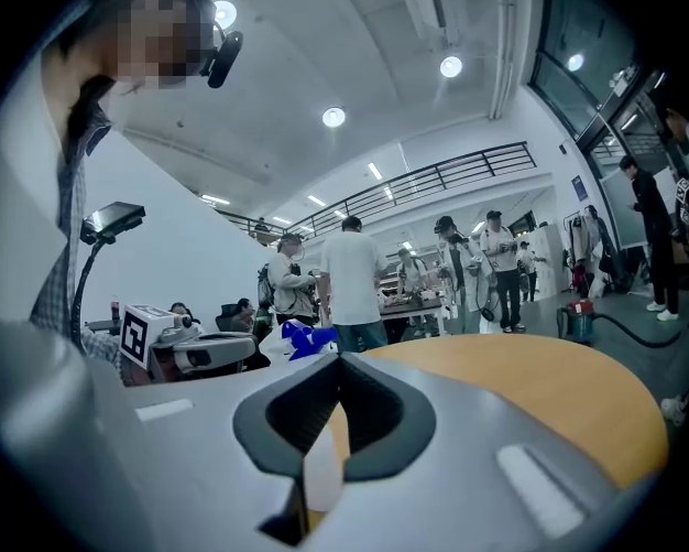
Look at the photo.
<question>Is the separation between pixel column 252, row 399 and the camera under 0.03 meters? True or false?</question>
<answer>false</answer>
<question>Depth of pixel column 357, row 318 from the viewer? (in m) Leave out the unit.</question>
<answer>1.3</answer>
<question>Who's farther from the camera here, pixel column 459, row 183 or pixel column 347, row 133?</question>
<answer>pixel column 347, row 133</answer>
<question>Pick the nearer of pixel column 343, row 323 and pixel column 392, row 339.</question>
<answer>pixel column 343, row 323</answer>
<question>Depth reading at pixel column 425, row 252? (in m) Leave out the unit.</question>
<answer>5.5</answer>
